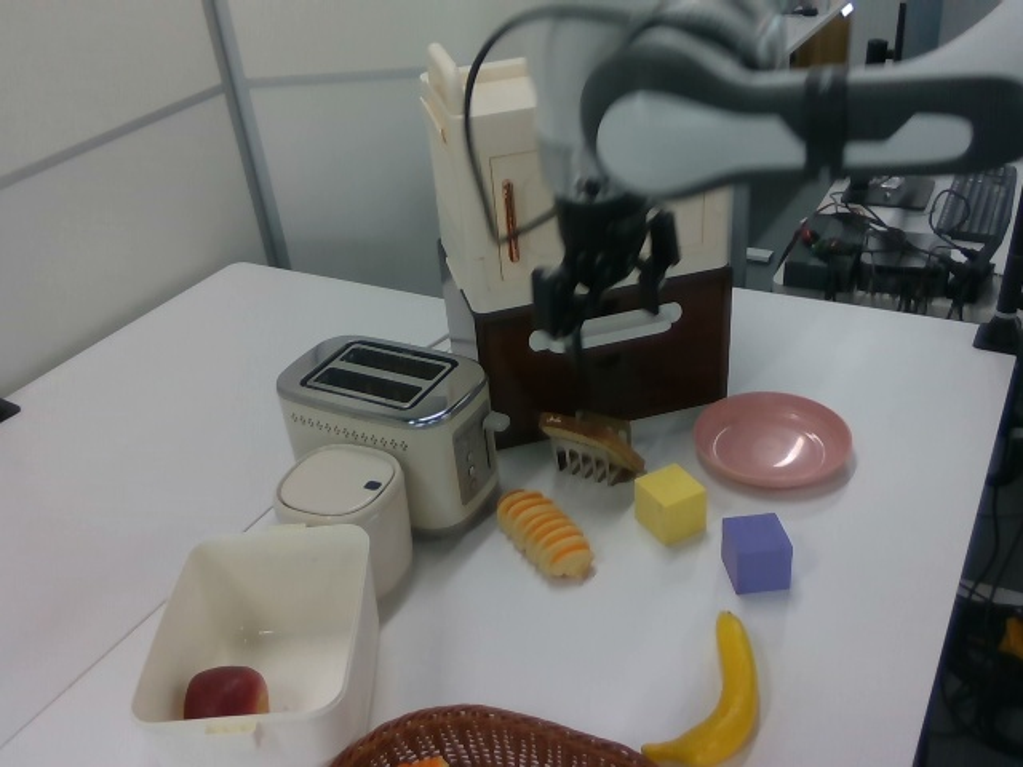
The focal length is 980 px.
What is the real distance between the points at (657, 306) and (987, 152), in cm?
37.6
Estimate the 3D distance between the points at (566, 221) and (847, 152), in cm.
26.4
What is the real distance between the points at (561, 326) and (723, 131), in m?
0.279
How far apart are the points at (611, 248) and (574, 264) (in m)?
0.036
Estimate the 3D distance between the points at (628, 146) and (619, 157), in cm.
1.1
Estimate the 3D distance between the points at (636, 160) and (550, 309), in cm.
22.6
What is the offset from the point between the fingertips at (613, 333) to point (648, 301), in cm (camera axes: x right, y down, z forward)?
3.3, -3.0, 0.9
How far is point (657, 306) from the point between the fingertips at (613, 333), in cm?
4.8
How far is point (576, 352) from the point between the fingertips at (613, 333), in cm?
5.1
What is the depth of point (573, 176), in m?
0.734
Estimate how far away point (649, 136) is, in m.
0.582
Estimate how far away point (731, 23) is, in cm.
61.4
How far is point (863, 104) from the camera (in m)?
0.543
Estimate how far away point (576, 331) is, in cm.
83.5
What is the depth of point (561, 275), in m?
0.801
